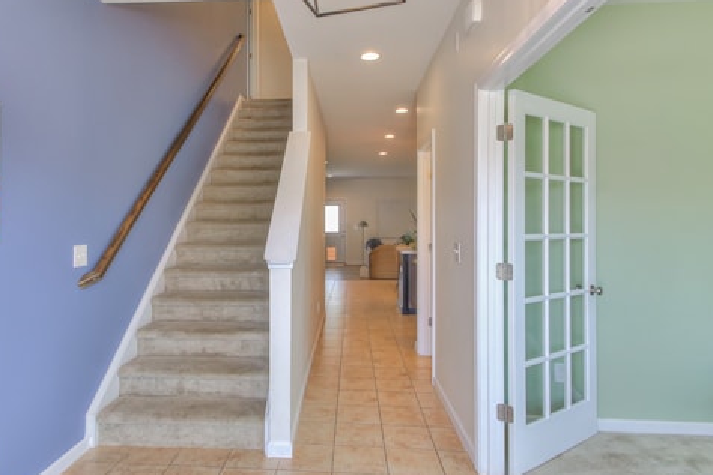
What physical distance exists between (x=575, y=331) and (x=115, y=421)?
2681mm

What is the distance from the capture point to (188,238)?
3.69m

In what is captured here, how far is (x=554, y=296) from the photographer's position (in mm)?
2527

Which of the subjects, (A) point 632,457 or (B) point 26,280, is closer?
(B) point 26,280

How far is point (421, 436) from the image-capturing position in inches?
108

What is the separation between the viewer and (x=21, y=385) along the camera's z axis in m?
1.92

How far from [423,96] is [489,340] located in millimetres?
2333

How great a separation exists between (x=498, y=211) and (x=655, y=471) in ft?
5.20

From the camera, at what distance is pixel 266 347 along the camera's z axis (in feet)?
9.50

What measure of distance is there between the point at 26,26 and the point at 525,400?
2.99 metres

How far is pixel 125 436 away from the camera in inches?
96.8

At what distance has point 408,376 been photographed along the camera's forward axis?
374cm

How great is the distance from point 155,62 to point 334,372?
284cm

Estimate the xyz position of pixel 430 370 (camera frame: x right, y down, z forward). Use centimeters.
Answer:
(62, 113, 392)

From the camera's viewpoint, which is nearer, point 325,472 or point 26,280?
point 26,280

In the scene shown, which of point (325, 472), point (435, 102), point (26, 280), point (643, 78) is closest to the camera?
point (26, 280)

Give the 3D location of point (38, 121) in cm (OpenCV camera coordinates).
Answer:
(-150, -55, 191)

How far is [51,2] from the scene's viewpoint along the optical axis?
1.94m

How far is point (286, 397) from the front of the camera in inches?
95.4

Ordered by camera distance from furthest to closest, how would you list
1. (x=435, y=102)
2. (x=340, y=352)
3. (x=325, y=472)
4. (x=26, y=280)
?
(x=340, y=352), (x=435, y=102), (x=325, y=472), (x=26, y=280)

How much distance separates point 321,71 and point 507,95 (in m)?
1.80

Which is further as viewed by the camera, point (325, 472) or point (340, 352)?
point (340, 352)

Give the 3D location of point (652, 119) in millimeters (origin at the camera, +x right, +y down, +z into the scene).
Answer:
(1810, -738, 2808)
